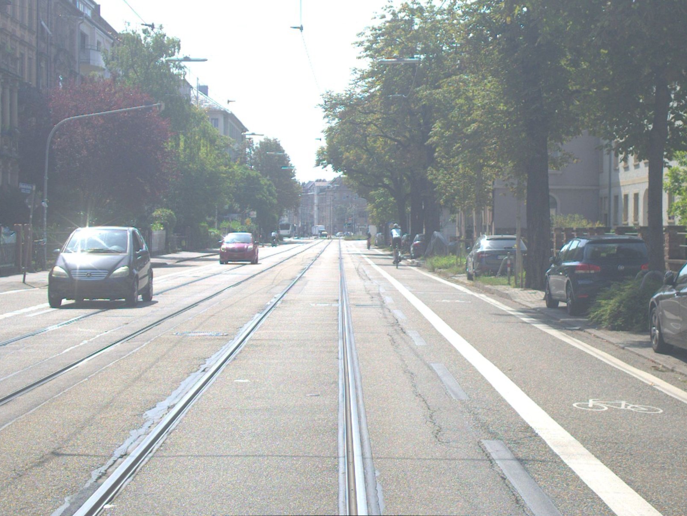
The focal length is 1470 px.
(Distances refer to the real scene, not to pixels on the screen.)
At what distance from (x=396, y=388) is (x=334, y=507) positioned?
20.3 feet

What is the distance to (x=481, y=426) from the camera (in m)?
11.8

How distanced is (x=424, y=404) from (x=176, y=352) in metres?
5.68

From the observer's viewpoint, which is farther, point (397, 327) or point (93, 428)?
point (397, 327)

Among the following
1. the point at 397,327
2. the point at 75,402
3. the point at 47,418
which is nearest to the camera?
the point at 47,418

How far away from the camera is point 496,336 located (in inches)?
858

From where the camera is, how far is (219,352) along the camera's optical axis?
1821 centimetres

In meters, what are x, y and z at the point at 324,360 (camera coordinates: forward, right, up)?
(17.21, -0.22, -1.20)

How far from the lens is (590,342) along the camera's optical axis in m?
21.4

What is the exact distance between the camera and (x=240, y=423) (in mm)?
11675

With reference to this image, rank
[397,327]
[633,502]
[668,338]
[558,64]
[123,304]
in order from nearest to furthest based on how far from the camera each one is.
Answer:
1. [633,502]
2. [668,338]
3. [397,327]
4. [123,304]
5. [558,64]

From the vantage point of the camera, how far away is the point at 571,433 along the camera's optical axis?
11616 millimetres

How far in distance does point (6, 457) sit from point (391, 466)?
2574mm

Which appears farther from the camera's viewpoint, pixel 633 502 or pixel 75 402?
pixel 75 402

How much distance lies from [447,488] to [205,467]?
5.30 feet

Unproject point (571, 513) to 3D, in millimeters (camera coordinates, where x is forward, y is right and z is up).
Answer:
(8279, 1280, -1422)

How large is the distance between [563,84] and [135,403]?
23.6m

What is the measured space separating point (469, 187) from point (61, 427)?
1958 inches

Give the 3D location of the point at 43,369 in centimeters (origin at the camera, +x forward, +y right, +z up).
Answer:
(1588, -324, -120)

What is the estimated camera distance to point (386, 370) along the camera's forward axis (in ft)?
53.1

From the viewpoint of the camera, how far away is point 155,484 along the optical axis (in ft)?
29.3

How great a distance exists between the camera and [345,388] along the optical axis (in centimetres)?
1437

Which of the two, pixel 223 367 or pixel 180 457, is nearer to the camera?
pixel 180 457
